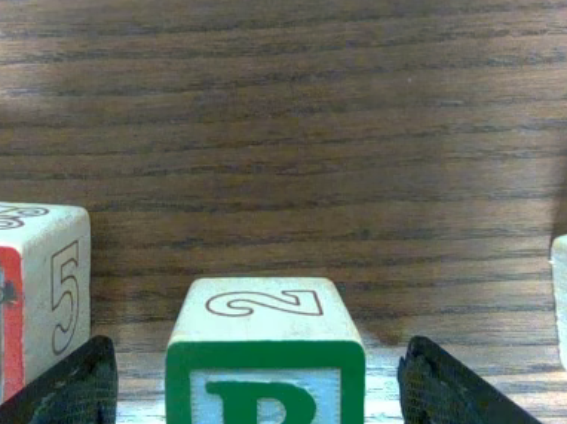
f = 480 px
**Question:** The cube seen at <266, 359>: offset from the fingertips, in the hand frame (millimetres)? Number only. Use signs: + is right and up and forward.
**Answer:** (3, 20, -19)

